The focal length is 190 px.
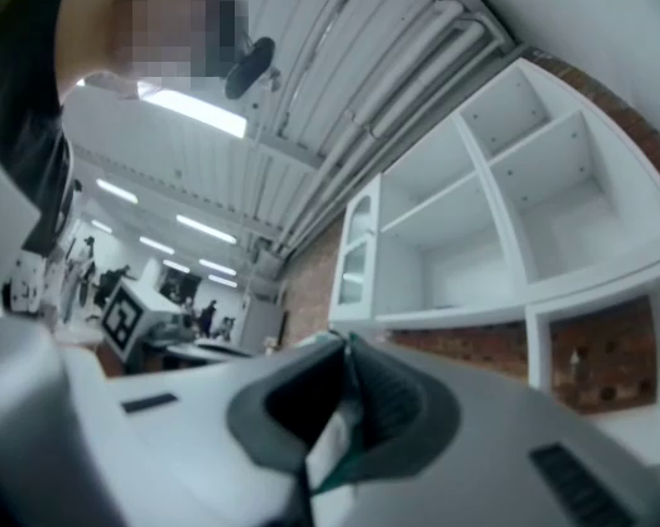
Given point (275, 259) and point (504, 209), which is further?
point (275, 259)

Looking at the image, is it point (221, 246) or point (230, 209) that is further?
point (221, 246)

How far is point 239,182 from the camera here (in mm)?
2526

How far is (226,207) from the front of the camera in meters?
3.200

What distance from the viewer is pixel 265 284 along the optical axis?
359.2 centimetres

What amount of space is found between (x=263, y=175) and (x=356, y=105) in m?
1.524

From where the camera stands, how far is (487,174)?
327 mm

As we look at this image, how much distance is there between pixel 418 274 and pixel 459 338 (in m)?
0.285

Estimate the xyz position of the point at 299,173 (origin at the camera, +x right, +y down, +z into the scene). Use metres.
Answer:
(-0.383, -1.093, 2.179)

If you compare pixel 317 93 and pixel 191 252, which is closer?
pixel 317 93

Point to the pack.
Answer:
[335, 455]

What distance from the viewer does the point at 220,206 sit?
10.442 ft

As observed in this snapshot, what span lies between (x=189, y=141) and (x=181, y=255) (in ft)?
13.090

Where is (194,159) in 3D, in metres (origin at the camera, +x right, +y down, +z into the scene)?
(-1.926, -1.413, 2.190)

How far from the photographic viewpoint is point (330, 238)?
85.74 inches

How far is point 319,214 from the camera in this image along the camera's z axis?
2.227 metres

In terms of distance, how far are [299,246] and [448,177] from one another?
9.269 ft

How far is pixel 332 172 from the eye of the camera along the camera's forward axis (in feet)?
5.496
